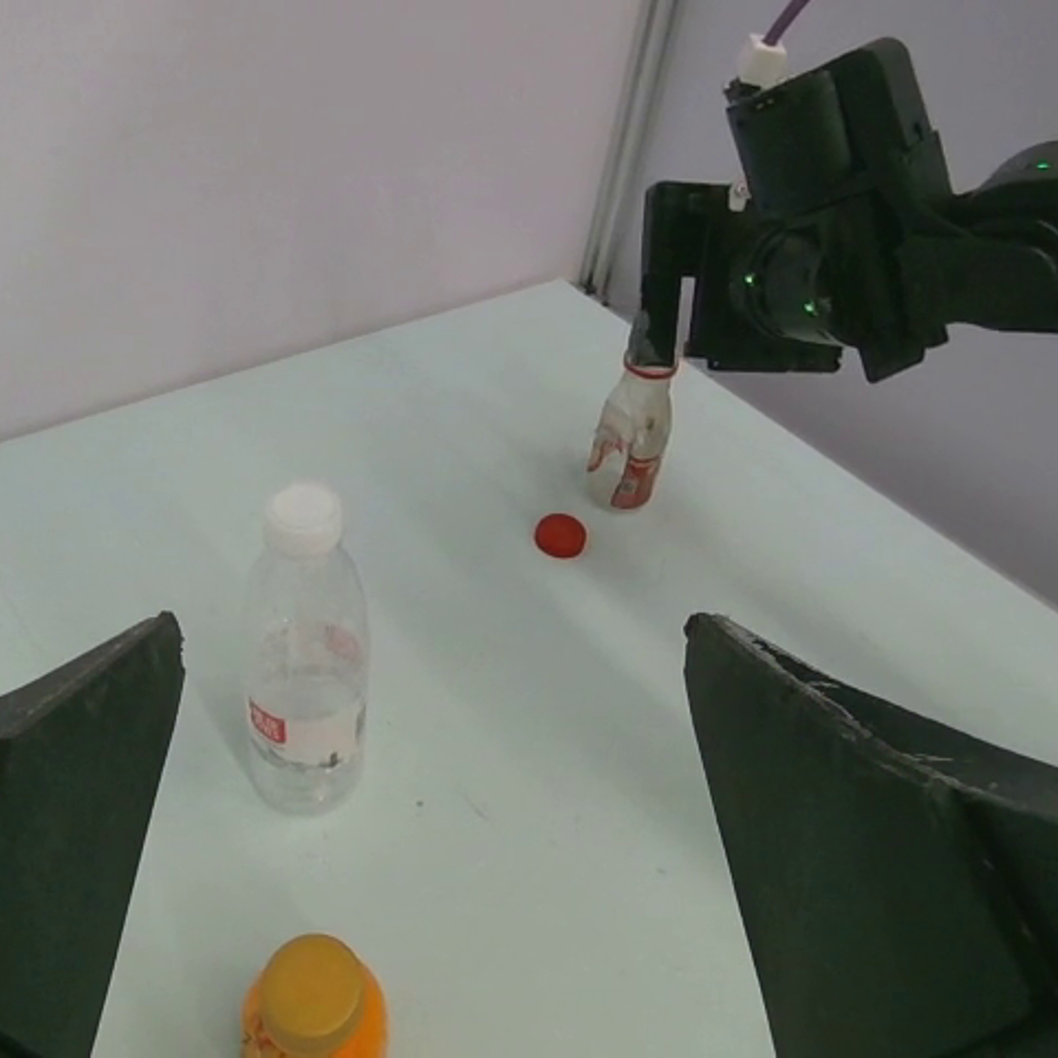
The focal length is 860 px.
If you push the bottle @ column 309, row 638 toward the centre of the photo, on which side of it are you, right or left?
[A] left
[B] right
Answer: A
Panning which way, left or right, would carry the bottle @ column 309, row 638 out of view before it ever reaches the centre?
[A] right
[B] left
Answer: A
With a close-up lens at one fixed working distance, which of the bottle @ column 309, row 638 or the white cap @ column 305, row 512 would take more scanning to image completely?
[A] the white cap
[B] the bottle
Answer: B
